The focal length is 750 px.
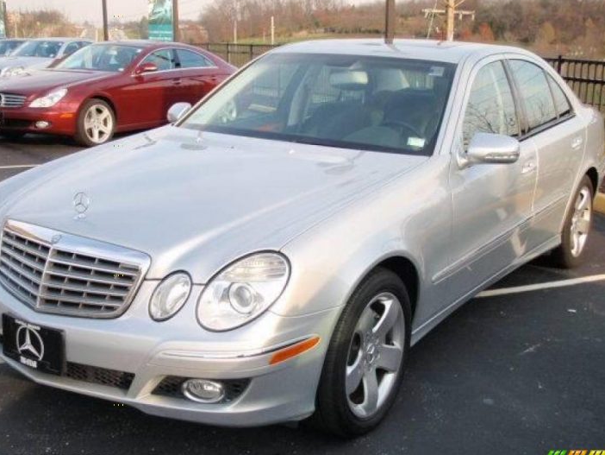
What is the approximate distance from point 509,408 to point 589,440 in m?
0.38

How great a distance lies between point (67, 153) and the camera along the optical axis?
10.2 m

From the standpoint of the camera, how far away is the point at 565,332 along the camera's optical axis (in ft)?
14.7

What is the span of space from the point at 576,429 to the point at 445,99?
5.76 ft

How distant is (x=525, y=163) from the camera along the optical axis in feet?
14.4

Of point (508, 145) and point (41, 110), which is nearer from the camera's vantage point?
point (508, 145)

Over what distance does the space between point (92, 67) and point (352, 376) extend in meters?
9.55

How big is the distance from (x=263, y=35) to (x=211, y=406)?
29905 millimetres

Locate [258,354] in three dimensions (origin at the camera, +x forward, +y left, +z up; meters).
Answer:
(2.61, 0.15, -0.44)

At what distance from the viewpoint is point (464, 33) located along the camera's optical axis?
98.4 ft

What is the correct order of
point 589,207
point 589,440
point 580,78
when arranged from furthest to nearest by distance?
point 580,78 > point 589,207 > point 589,440

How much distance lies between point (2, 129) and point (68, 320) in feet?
28.7

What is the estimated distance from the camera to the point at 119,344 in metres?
2.64

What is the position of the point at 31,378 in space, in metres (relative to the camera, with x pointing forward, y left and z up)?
(2.90, 1.06, -0.59)

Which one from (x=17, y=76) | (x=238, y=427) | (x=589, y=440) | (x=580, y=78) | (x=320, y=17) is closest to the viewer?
(x=238, y=427)

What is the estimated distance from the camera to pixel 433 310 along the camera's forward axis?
12.1 ft

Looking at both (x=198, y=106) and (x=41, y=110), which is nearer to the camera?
(x=198, y=106)

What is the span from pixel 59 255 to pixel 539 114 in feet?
10.8

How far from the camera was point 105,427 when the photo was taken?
3162 mm

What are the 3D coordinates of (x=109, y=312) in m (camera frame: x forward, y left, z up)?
(2.71, 0.71, -0.31)

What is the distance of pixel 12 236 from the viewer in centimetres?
309

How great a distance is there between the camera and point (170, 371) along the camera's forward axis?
8.58 feet
